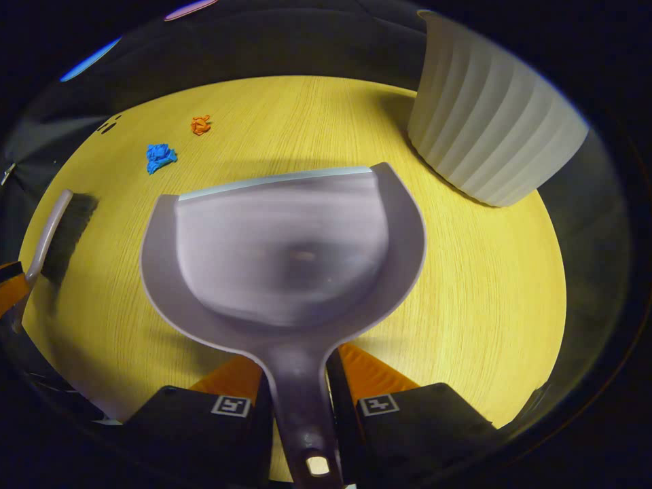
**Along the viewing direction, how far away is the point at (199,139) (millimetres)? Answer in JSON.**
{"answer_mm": 216}

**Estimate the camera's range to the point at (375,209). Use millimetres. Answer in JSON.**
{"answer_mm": 174}

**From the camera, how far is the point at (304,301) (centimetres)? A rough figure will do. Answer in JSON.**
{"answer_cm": 15}

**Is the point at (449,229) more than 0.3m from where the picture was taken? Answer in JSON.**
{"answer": false}

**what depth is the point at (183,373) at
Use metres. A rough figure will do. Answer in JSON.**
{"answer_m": 0.11}

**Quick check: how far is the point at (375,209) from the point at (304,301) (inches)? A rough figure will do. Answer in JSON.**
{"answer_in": 4}

